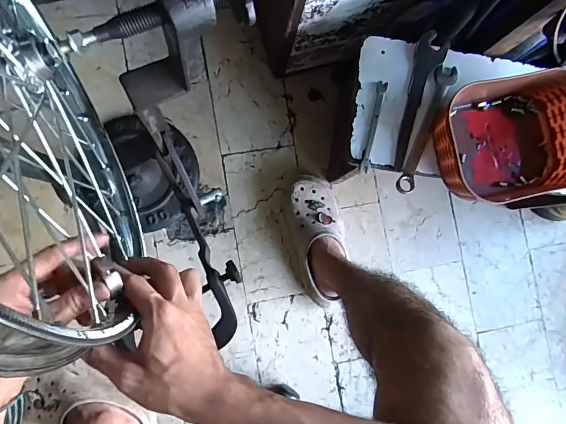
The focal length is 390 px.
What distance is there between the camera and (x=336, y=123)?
792 mm

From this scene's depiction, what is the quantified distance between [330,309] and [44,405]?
1.730 feet

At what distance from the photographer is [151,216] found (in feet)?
2.423

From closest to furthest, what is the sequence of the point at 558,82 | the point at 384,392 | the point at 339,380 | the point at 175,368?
the point at 175,368 < the point at 384,392 < the point at 558,82 < the point at 339,380

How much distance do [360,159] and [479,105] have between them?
200 mm

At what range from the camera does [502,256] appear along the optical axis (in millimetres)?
827

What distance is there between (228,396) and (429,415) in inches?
5.92

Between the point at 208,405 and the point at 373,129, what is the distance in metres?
0.421

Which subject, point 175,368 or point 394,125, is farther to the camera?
point 394,125

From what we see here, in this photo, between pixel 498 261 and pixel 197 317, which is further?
pixel 498 261

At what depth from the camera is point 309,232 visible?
0.711m

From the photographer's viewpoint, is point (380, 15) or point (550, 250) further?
point (550, 250)

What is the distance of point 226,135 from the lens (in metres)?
0.777

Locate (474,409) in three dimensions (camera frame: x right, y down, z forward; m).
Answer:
(0.143, 0.148, 0.291)

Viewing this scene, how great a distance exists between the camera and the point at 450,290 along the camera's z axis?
811mm

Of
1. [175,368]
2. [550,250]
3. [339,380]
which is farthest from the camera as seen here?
[550,250]

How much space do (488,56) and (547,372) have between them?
26.17 inches

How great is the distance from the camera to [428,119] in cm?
57.2

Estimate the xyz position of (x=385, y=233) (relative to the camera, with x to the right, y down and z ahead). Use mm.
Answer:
(211, 45, 801)

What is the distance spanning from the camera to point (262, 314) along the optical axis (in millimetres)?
765

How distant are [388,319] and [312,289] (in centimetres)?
38.1

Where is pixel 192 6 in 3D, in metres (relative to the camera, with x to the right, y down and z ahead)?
(-0.068, -0.156, 0.296)

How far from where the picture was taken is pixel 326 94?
31.25 inches
